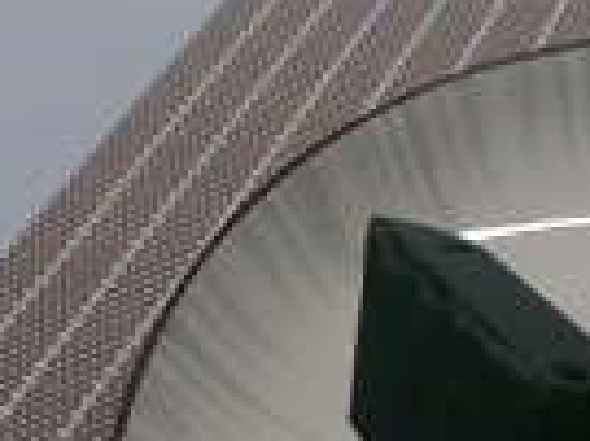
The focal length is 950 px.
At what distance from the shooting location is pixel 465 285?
0.08 metres

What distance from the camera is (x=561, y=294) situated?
178mm

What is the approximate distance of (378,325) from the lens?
0.09 metres

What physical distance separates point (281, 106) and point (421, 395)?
0.15 metres

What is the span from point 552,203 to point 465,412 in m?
0.11

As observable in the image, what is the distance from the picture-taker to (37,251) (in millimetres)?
197

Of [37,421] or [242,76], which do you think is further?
[242,76]

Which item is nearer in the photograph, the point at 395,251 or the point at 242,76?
the point at 395,251

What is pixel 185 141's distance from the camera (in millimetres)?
218

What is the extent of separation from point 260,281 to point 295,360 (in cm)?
1.4

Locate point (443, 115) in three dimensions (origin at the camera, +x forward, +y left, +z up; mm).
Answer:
(178, -25, 18)

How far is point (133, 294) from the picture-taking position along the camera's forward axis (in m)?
0.19

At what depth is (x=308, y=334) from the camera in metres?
0.16

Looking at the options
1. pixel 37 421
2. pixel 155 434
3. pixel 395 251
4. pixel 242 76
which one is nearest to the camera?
pixel 395 251

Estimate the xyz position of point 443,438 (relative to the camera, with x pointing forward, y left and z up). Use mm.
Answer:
(82, -12, -18)

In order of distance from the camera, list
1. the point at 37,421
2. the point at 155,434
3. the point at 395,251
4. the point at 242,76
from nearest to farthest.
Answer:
the point at 395,251
the point at 155,434
the point at 37,421
the point at 242,76

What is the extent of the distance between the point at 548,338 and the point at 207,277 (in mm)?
83

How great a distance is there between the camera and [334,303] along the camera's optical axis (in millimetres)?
167

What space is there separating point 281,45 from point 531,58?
0.245ft

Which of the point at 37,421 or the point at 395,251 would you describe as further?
the point at 37,421

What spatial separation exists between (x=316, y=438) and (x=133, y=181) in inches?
3.12

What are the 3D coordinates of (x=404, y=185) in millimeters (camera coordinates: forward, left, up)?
(175, -18, 6)

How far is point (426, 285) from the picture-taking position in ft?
0.28
